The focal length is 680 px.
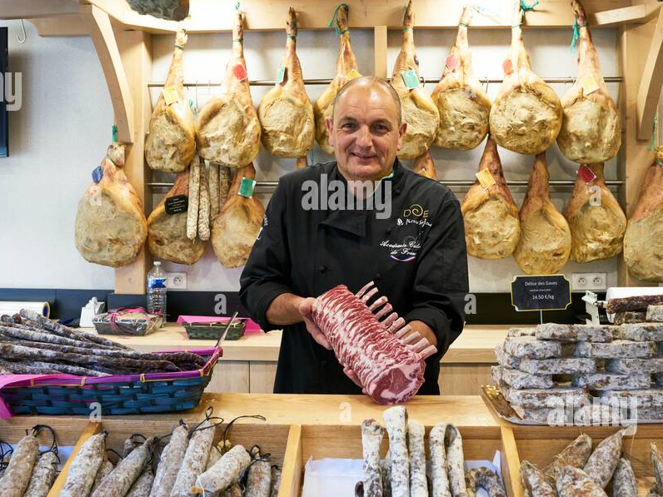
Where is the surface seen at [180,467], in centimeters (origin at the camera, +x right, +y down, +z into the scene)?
(-43, 62, 196)

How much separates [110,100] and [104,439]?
4068 millimetres

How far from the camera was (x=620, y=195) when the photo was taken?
17.3ft

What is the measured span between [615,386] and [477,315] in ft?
10.9

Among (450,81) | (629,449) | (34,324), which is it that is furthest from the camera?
(450,81)

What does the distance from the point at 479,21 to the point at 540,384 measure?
3813 millimetres

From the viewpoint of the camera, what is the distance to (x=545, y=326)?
2166mm

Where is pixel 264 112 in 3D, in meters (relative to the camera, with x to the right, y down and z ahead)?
(-0.50, -1.01, 5.02)

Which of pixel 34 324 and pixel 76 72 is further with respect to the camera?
pixel 76 72

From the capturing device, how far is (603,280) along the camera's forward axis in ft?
17.7

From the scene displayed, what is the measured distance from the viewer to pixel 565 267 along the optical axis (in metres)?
5.36

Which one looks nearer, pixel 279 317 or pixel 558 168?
pixel 279 317

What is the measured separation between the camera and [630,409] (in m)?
2.10

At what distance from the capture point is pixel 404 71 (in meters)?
4.90

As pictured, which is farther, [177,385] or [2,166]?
[2,166]

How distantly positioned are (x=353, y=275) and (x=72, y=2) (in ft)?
9.85

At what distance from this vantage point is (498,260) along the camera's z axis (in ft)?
17.6

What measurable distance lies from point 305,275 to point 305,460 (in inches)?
46.1

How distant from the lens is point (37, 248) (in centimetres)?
573

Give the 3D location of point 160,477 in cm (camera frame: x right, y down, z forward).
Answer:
(-48, 64, 193)

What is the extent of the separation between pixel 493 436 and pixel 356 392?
1.07m

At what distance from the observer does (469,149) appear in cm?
509

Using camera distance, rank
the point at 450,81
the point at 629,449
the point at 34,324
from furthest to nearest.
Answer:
1. the point at 450,81
2. the point at 34,324
3. the point at 629,449
